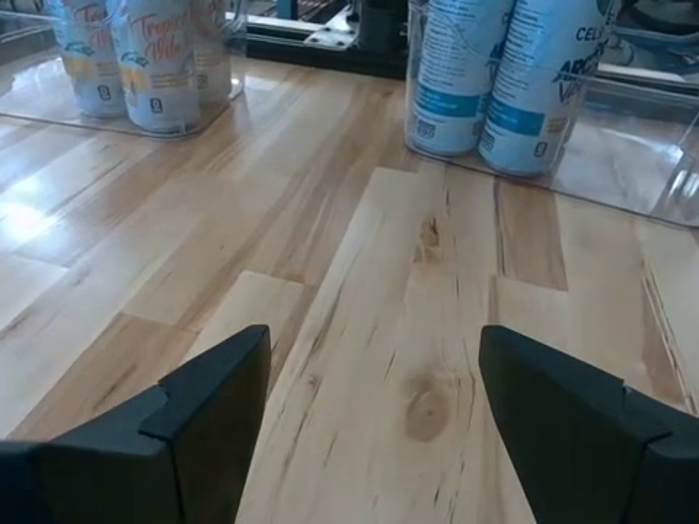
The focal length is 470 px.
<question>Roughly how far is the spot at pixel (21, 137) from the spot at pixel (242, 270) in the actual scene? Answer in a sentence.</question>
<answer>The vector from the spot at pixel (21, 137) to the spot at pixel (242, 270) has a length of 23.9 centimeters.</answer>
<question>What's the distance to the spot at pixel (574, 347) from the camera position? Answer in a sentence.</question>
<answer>From where the picture was taken, the spot at pixel (574, 347) is about 23.0 centimeters away.</answer>
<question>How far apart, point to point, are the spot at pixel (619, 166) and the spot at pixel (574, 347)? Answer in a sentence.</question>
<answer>The direct distance between the spot at pixel (619, 166) and the spot at pixel (574, 347) works out to 22.4 centimeters.</answer>
